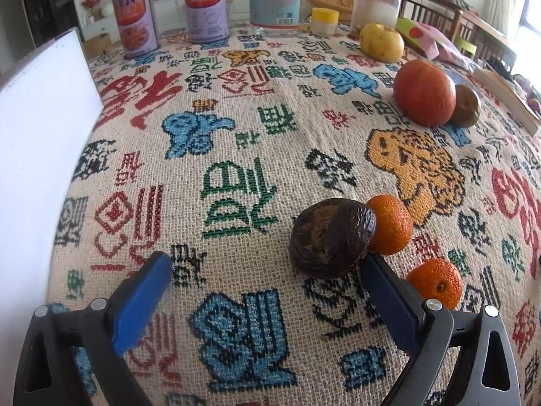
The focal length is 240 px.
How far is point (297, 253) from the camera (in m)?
0.100
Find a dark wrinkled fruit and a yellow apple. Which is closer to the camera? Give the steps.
Dark wrinkled fruit: at (333, 232), depth ≈ 9.3 cm
Yellow apple: at (382, 42), depth ≈ 25.0 cm
Comparison: 9.3 < 25.0
Closer: dark wrinkled fruit
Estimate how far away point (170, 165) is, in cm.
15.3
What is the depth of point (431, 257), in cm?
11.2
